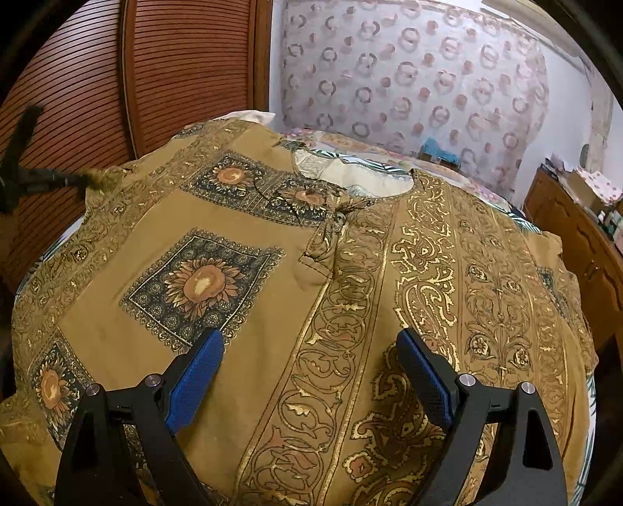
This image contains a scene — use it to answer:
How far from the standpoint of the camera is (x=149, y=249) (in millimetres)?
194

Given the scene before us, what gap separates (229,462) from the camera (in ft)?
0.299

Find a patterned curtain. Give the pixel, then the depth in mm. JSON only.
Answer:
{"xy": [409, 78], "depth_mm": 1322}

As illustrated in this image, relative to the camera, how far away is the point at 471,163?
1.496 m

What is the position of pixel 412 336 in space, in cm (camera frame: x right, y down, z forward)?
(4.9, 3.4, 10.5)

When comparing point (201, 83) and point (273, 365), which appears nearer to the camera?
point (273, 365)

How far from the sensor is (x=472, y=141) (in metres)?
1.394

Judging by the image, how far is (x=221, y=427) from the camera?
106mm

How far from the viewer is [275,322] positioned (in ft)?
0.519

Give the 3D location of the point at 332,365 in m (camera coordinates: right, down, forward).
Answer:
(0.013, 0.060, 0.138)

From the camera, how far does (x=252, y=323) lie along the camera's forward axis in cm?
15.6

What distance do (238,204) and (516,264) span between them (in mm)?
337

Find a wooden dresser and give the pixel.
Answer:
(576,234)

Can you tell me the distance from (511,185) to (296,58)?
2.101m

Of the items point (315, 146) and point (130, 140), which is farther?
point (315, 146)

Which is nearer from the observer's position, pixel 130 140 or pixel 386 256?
pixel 386 256

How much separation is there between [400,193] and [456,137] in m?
1.789

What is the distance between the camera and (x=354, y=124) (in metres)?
1.759

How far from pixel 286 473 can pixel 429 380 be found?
3.34 inches
